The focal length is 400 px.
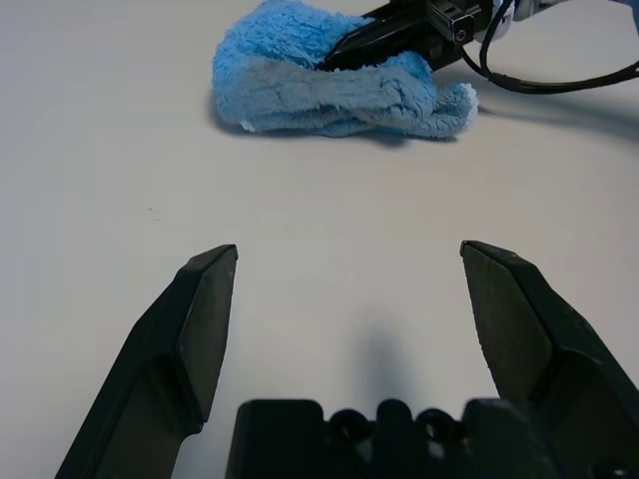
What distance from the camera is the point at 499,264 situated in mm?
102

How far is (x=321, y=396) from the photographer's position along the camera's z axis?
172 mm

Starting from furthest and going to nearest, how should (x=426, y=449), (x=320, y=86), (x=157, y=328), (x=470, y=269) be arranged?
(x=320, y=86) > (x=470, y=269) > (x=157, y=328) > (x=426, y=449)

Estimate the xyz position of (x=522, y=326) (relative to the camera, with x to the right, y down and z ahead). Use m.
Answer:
(0.045, 0.019, 0.087)

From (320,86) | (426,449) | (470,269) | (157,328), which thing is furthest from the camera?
(320,86)

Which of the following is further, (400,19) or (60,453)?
(400,19)

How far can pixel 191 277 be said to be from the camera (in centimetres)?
10.0

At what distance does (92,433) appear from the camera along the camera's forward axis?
0.209 feet

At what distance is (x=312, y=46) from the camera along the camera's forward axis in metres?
0.30

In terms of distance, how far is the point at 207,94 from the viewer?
31.3cm

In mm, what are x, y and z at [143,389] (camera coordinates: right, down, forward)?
(-34, 28, 75)

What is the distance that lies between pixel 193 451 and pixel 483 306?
0.12m

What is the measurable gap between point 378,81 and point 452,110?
0.199ft

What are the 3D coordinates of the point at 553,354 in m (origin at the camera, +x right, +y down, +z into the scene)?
(0.045, 0.022, 0.076)

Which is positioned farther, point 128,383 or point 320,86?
point 320,86

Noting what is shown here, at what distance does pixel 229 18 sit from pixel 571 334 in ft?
1.45

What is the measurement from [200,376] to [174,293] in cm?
2.1

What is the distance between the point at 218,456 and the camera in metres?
0.15

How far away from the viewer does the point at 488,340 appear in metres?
0.10

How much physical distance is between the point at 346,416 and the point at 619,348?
209 mm

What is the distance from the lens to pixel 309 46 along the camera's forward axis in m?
0.30

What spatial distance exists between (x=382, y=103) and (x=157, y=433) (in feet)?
0.80
